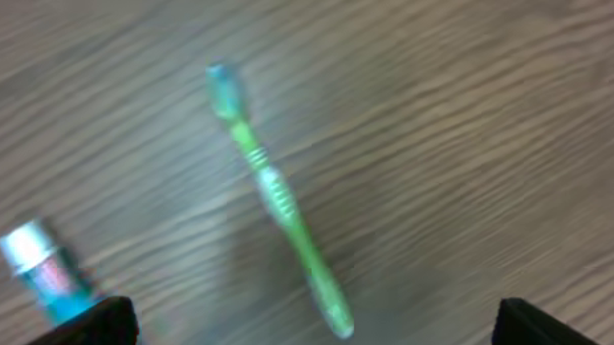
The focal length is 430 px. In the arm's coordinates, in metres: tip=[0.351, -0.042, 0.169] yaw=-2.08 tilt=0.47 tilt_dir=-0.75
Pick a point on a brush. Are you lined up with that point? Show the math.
Brush: pixel (280, 202)
Where the gripper would land: (274, 227)
Offset right in the image ≈ 0.002 m
Offset up in the image ≈ 0.016 m
Image right, in the arm's axes = (cos(yaw), sin(yaw)) = (cos(-2.08), sin(-2.08)) = (-0.487, -0.873)
Image up, in the arm's axes = (-sin(yaw), cos(yaw)) = (0.873, -0.487)
Move = offset right × image right + offset up × image up = 0.002 × (-0.487, -0.873) + 0.016 × (0.873, -0.487) = (0.013, -0.010) m
New position = tip + move = (0.351, -0.042) + (0.013, -0.010) = (0.364, -0.052) m
Distance to move = √(0.013² + (-0.010)²) = 0.016 m
Lined up (within 0.02 m)? 0.016 < 0.02, so yes
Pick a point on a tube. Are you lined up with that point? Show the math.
Tube: pixel (55, 280)
Where the gripper would land: (274, 227)
Offset right in the image ≈ -0.123 m
Offset up in the image ≈ -0.028 m
Image right, in the arm's axes = (cos(yaw), sin(yaw)) = (cos(-2.08), sin(-2.08)) = (-0.487, -0.873)
Image up, in the arm's axes = (-sin(yaw), cos(yaw)) = (0.873, -0.487)
Move = offset right × image right + offset up × image up = -0.123 × (-0.487, -0.873) + (-0.028) × (0.873, -0.487) = (0.035, 0.121) m
New position = tip + move = (0.351, -0.042) + (0.035, 0.121) = (0.386, 0.079) m
Distance to move = √(0.035² + 0.121²) = 0.126 m
Lined up (within 0.02 m)? 0.126 ≥ 0.02, so no
